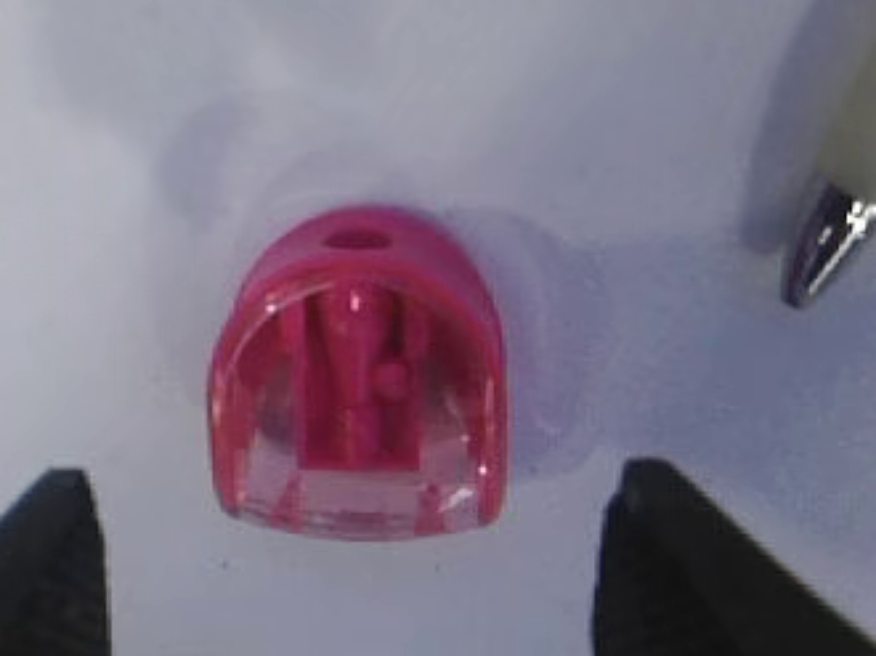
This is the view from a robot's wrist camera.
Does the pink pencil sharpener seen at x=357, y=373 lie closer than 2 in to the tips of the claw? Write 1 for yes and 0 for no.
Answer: 1
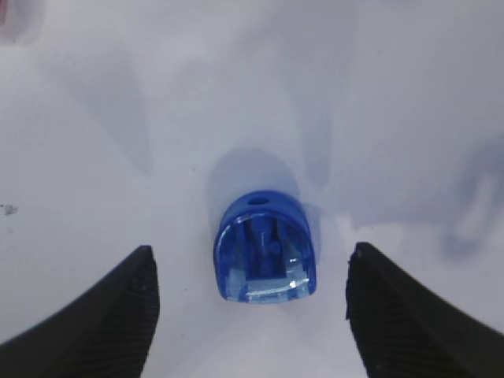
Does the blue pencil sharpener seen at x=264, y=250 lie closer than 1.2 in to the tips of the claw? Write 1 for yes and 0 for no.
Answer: 1
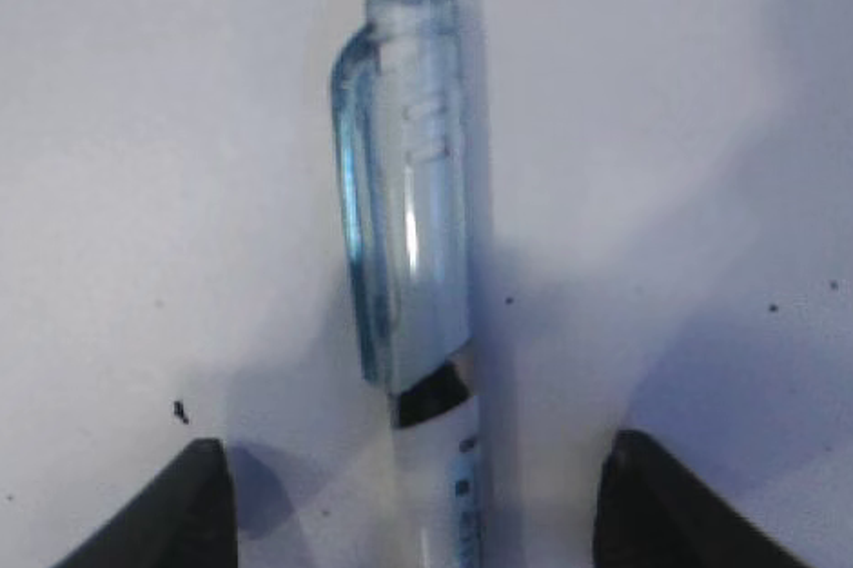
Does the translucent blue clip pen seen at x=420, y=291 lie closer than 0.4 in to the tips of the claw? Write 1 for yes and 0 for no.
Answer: 0
